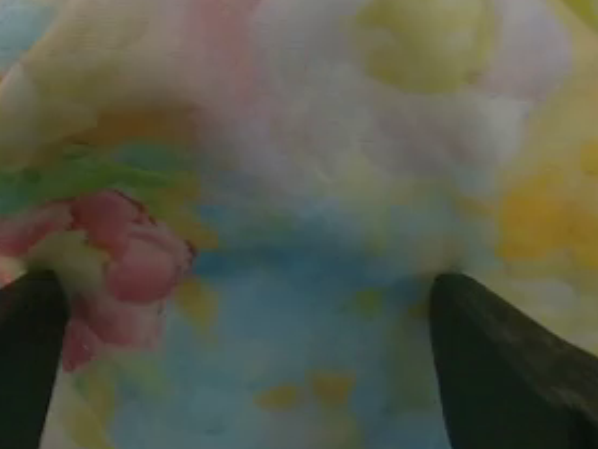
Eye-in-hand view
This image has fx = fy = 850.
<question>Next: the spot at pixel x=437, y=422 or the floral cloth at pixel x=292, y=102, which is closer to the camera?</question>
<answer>floral cloth at pixel x=292, y=102</answer>
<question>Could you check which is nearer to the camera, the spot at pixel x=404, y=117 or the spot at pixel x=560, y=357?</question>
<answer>spot at pixel x=560, y=357</answer>
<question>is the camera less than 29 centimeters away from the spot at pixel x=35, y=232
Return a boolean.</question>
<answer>True</answer>
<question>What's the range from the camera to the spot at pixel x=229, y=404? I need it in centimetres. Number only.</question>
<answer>14.8</answer>
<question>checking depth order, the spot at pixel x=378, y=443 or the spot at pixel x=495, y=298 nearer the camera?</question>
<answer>spot at pixel x=495, y=298</answer>
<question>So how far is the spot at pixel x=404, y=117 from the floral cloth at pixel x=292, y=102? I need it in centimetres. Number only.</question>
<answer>1.8</answer>
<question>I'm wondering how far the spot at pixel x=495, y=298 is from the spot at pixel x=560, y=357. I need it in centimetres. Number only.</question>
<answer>2.6</answer>
